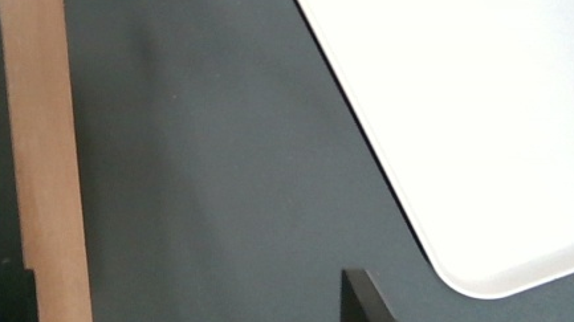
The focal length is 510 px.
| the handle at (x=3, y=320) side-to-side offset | 3.6 centimeters left. |
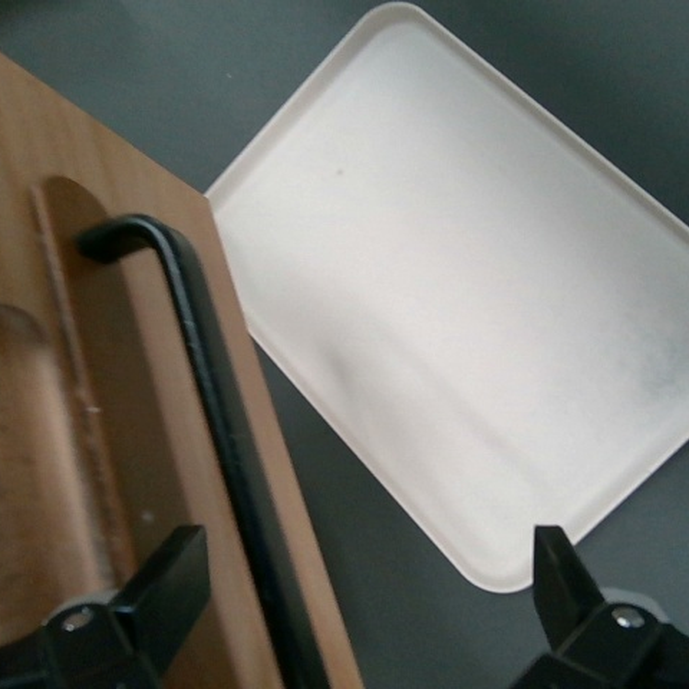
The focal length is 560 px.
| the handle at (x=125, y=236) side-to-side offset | 7.5 centimeters left. |
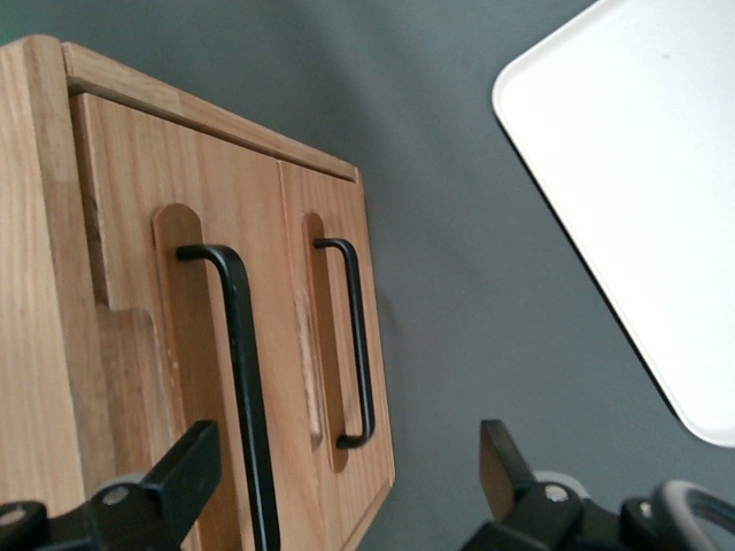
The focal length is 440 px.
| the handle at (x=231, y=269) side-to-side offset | 5.6 centimeters left. |
